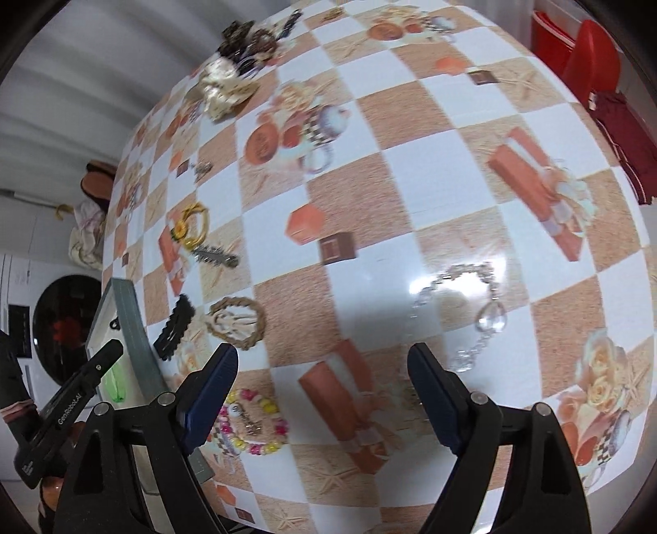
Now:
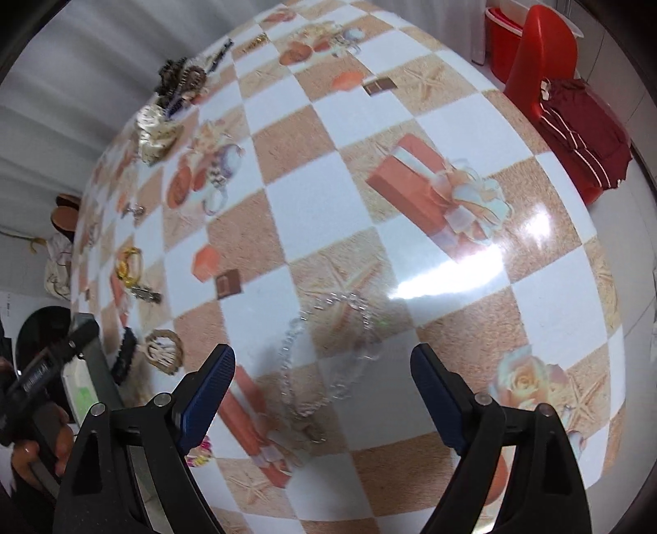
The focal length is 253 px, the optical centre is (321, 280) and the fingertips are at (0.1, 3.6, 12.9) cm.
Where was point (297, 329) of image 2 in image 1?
[423, 298]
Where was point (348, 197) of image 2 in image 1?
[471, 175]
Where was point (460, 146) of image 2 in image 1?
[558, 147]
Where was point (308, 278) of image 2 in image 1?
[436, 247]
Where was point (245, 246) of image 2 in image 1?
[360, 209]
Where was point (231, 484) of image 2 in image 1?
[305, 473]
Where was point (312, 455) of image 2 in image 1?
[418, 435]
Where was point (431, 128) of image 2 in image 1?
[534, 126]
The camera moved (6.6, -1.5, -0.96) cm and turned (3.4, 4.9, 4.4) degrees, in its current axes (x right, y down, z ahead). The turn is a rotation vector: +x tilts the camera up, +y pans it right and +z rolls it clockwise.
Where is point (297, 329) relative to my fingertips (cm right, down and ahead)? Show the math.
Match in image 1: (423, 298)
Lens distortion: small
With the camera's turn undone = (423, 298) rotated by (-3.4, -4.9, -4.4) degrees = (401, 306)
Disparity in x = 401 - 297 = 104 px
Pixels from centre = 401 - 321 = 80 px
Depth = (focal length × move right - pixels from centre × move ahead) / disparity = (253 × 6.6 - 80 × (-0.96)) / 104 = (1669.8 - (-76.8)) / 104 = 1746.6 / 104 = 16.8 cm
Right of the camera = (x - centre x) × depth / focal length = (297 - 321) × 16.8 / 253 = -1.6 cm
Down from the camera = (y - centre y) × depth / focal length = (329 - 280) × 16.8 / 253 = 3.3 cm
Offset = (right, down, depth) - fingertips = (-1.6, 3.3, 16.8) - (0.1, 3.6, 12.9) = (-1.7, -0.3, 3.9) cm
Between the fingers? no
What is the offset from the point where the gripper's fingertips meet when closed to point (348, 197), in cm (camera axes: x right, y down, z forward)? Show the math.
Match in image 1: (471, 175)
Lens distortion: too large to triangulate
Depth ≈ 15.9 cm
Right of the camera ≈ 1.8 cm
Down from the camera ≈ -5.4 cm
Offset = (right, down, depth) - fingertips = (1.8, -5.4, 15.9) - (0.1, 3.6, 12.9) = (1.7, -9.0, 3.0) cm
Between the fingers? no
